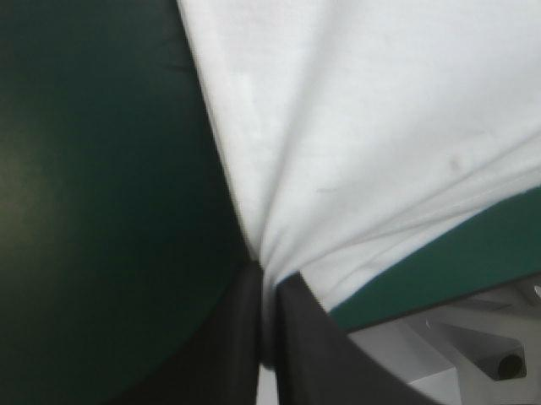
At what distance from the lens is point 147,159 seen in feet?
0.520

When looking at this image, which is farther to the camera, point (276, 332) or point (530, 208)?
point (530, 208)

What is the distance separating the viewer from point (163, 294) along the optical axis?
0.551 ft

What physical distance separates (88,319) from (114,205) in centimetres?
4.7

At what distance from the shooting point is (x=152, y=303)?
0.168 m

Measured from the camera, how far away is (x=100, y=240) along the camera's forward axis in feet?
0.527

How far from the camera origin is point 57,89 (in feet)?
0.484

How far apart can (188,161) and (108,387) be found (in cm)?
9.8

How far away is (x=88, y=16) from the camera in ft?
0.485

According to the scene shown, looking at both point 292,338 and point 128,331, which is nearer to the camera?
point 292,338

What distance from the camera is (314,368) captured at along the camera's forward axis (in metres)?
0.068

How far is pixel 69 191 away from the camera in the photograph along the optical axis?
0.156 meters

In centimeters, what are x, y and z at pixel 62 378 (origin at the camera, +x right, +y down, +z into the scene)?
(-8.1, 7.8, 16.7)

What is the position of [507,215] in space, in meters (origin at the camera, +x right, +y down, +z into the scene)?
(0.105, 0.015, 0.185)

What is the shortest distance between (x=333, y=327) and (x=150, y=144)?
104 mm

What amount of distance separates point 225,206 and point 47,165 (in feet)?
0.217

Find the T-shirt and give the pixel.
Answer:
(355, 143)
